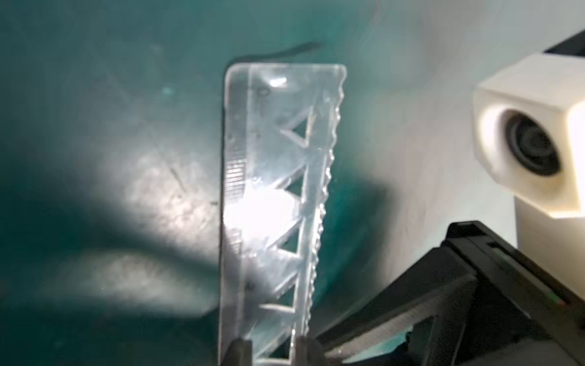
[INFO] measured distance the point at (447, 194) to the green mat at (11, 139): 0.187 meters.
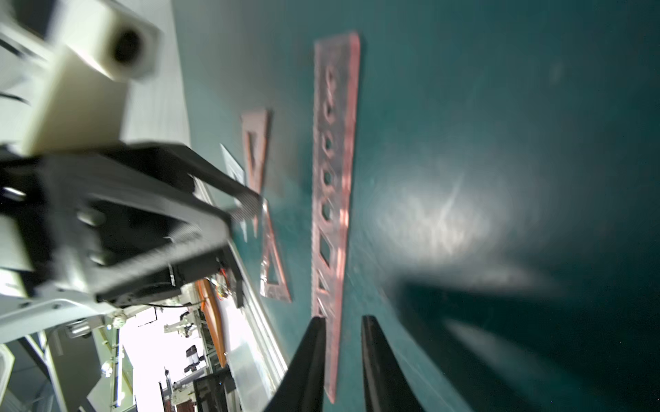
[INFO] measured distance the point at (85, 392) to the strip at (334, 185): 1.081 meters.
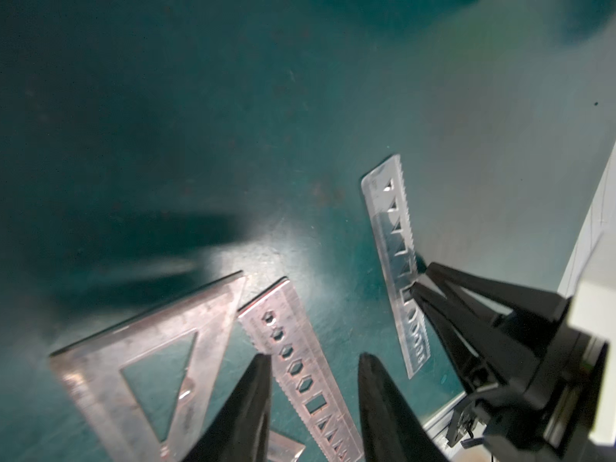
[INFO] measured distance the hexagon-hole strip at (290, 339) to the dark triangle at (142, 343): 0.072 meters.
